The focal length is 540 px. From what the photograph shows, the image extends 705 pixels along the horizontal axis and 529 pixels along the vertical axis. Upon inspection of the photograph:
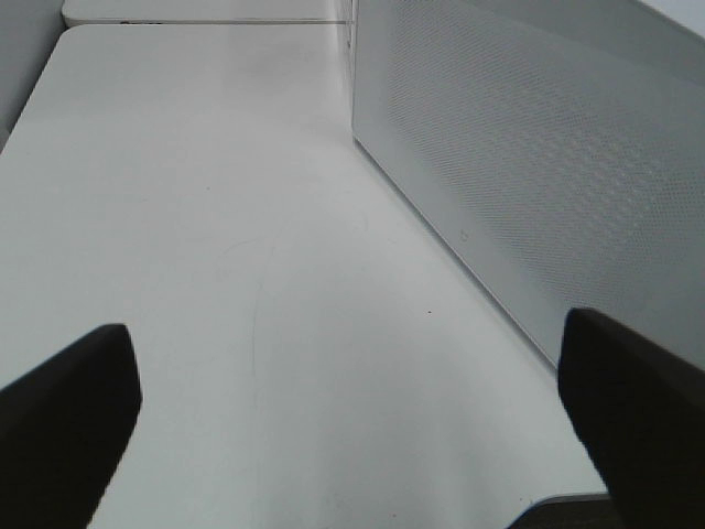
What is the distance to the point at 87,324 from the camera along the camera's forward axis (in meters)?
0.41

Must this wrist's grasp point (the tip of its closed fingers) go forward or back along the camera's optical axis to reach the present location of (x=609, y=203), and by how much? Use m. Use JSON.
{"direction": "forward", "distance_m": 0.170}

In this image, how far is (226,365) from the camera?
15.31 inches

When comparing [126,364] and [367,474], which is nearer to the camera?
[126,364]

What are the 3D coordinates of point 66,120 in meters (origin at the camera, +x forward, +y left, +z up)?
(0.561, 0.290, 0.122)

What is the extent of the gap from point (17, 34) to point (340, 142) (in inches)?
14.67

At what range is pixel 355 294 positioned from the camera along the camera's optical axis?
43.2 cm

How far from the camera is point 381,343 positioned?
40.4 centimetres

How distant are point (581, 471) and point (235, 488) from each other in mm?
218

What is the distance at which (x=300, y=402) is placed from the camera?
37.2 centimetres

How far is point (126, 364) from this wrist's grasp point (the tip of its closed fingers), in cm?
4.8

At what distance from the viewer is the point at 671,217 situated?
0.859 ft

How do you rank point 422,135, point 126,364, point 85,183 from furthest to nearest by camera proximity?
point 85,183 > point 422,135 > point 126,364

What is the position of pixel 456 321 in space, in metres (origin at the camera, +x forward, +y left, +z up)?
(0.419, -0.082, -0.062)

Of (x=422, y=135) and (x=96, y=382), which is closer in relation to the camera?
(x=96, y=382)

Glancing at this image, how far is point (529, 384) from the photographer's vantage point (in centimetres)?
38.7

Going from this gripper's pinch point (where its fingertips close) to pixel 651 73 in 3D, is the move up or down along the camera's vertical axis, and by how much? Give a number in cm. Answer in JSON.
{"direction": "up", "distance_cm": 10.6}

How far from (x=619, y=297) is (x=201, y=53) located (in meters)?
0.54

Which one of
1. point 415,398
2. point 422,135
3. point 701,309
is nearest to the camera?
point 701,309

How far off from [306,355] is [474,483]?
13.9 cm

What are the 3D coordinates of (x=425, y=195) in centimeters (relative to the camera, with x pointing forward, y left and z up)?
(46.1, -6.4, 3.8)

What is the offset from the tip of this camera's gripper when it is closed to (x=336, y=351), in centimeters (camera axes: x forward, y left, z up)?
(27.8, 1.0, -5.0)

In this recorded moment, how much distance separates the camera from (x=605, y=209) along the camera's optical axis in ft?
0.97

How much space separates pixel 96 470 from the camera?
0.337 feet

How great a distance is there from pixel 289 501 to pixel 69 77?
51.8cm

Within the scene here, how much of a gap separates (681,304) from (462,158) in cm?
17.3

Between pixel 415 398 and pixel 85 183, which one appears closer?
pixel 415 398
